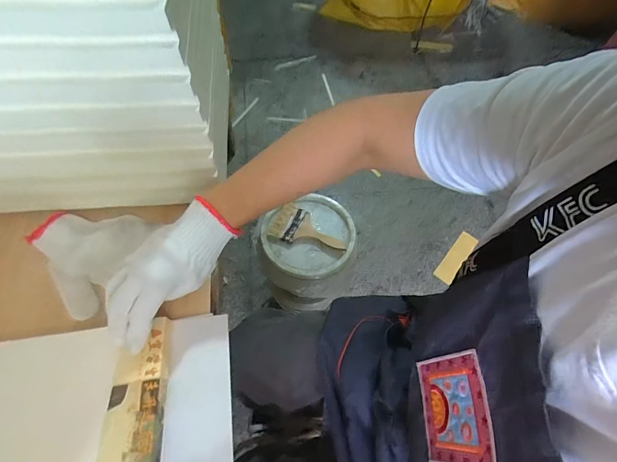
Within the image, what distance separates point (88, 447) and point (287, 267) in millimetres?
520

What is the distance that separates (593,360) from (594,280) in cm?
4.4

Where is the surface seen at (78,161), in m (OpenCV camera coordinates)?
(-0.263, -0.079, 0.376)

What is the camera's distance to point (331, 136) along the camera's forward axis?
1.068ft

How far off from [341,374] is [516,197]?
35.2 cm

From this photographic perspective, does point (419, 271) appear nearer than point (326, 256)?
No

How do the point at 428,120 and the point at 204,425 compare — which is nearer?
the point at 428,120

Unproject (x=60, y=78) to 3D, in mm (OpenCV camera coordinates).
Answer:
(-227, -140, 302)

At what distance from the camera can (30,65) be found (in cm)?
29.3

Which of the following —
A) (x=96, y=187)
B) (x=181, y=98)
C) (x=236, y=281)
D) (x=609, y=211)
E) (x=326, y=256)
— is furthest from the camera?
(x=236, y=281)

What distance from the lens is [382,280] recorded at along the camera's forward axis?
129.5 cm

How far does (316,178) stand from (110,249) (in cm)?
28.2

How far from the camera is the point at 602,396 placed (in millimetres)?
175

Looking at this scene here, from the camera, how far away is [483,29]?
2.175 metres

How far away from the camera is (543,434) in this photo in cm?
18.8

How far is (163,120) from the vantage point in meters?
0.342

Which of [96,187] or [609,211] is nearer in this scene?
[609,211]

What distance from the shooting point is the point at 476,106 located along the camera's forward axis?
256 mm

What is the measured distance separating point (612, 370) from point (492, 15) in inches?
109.21

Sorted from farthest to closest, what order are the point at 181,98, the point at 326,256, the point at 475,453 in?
the point at 326,256
the point at 181,98
the point at 475,453

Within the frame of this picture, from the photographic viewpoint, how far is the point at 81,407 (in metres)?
0.335

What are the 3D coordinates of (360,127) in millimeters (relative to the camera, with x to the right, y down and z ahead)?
(52, -104, 332)

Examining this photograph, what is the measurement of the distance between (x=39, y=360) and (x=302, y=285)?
547 millimetres
